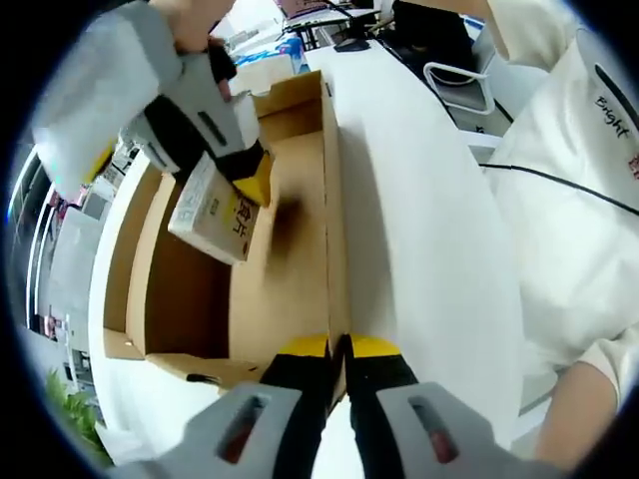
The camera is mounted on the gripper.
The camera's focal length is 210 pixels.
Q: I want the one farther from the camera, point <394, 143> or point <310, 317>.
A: Point <394, 143>
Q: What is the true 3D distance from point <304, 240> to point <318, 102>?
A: 6.6 inches
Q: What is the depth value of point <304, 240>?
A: 7.9 inches
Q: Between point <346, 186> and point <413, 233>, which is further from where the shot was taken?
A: Point <346, 186>
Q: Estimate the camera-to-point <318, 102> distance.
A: 8.3 inches
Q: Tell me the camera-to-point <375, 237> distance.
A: 7.6 inches
